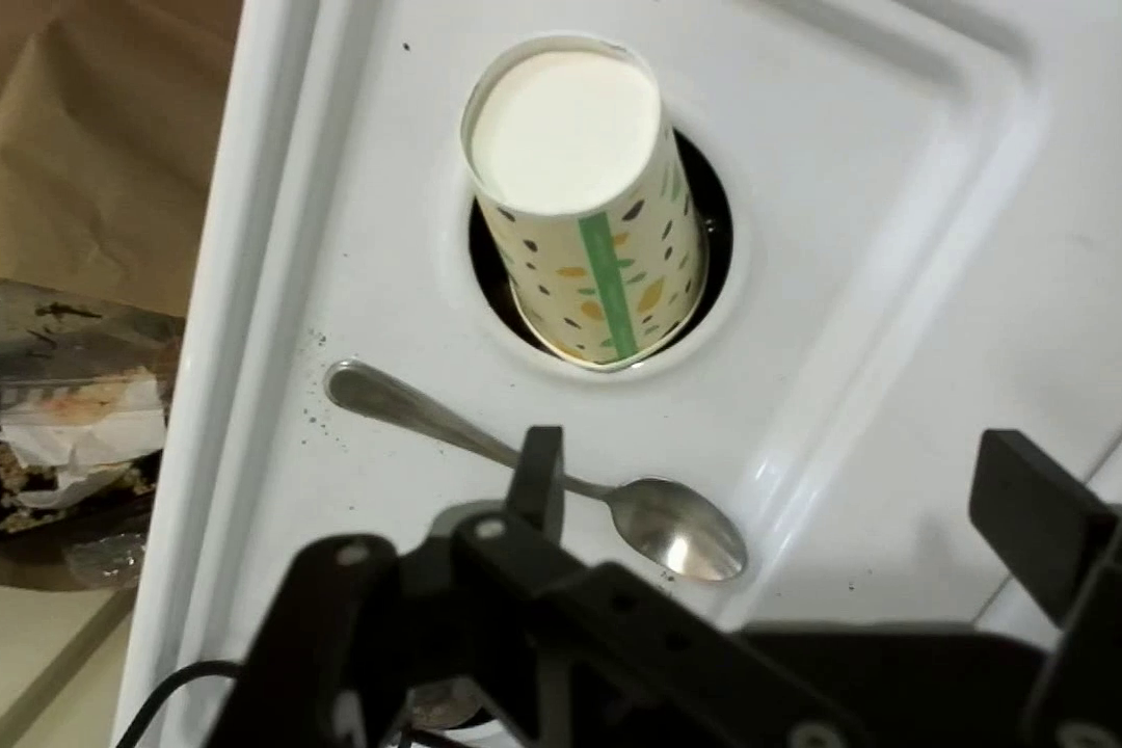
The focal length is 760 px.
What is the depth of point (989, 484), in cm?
15.2
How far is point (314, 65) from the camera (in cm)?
25.5
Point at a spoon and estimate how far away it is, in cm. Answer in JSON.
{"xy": [673, 526], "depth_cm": 32.2}
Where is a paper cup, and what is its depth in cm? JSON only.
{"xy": [567, 141], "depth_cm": 21.3}
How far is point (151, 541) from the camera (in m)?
0.326
